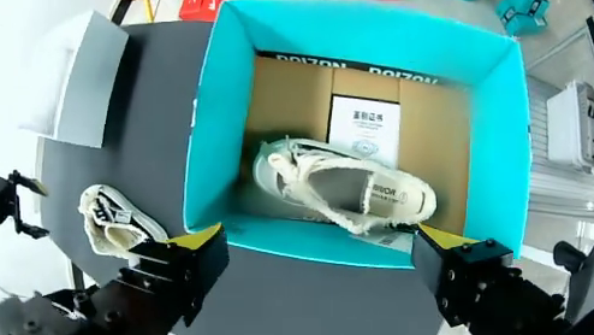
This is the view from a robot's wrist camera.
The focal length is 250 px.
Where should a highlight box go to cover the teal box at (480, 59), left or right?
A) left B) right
B
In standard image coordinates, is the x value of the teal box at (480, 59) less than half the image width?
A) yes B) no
B
